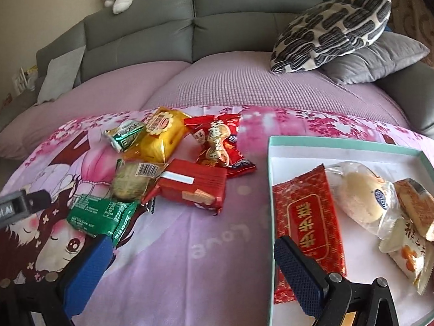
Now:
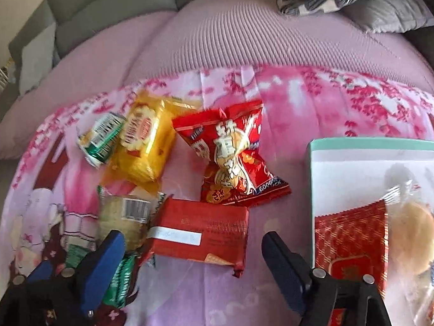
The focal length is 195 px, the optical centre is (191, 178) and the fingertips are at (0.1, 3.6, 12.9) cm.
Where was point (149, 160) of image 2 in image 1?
[164, 142]
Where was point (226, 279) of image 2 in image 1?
[208, 221]
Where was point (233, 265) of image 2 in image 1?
[214, 200]
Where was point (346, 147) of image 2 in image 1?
[298, 144]
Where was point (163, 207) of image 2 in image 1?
[170, 163]
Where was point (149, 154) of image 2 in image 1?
[164, 139]
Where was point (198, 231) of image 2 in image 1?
[192, 176]
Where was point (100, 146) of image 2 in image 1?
[124, 137]
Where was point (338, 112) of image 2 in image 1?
[298, 132]
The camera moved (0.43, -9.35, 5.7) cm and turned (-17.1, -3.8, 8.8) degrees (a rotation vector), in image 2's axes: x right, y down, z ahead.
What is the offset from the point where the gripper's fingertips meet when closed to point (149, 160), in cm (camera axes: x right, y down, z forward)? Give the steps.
In image 1: (164, 142)
Lens distortion: small
Corrected for the turn = (164, 142) rotated by (17.1, 3.8, -8.8) degrees = (165, 81)
Parallax in y = 81 - 160 = -79 px
Pixels from centre = 81 - 178 = -97 px
Depth = (focal length × move down - pixels from centre × move ahead) / parallax = (195 × (-9.35) - (-97) × 5.7) / (-79) = (-1823.25 - (-552.9)) / (-79) = -1270.35 / (-79) = 16.1 cm
Right of the camera = (x - centre x) × depth / focal length = (149 - 191) × 16.1 / 195 = -3.5 cm
Down from the camera = (y - centre y) × depth / focal length = (160 - 178) × 16.1 / 195 = -1.5 cm
From the fingertips = (right, down, depth) - fingertips = (-3.5, -1.5, 16.1) - (0.1, 3.6, 12.9) = (-3.6, -5.1, 3.2) cm
Is that point where the fingertips would close? no
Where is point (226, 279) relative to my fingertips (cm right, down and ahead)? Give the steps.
In image 1: (208, 221)
Lens distortion: too large to triangulate
Depth by eye ≈ 13.0 cm
Right of the camera ≈ 2.6 cm
Down from the camera ≈ 7.5 cm
From the fingertips = (right, down, depth) - fingertips = (2.6, 7.5, 13.0) - (0.1, 3.6, 12.9) = (2.5, 3.9, 0.1) cm
Is that point where the fingertips would close? no
